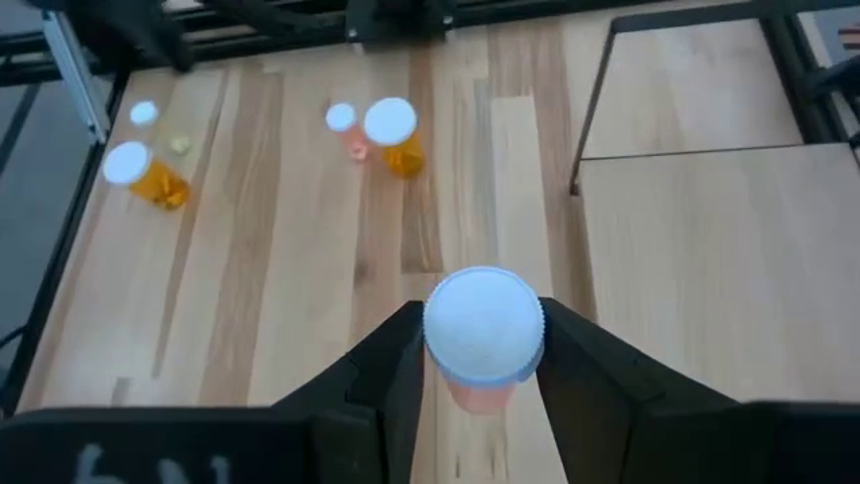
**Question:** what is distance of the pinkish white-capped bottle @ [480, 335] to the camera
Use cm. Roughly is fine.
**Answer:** 9 cm or so.

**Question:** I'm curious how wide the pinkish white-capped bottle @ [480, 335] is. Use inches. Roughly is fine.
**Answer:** 1 in or so.

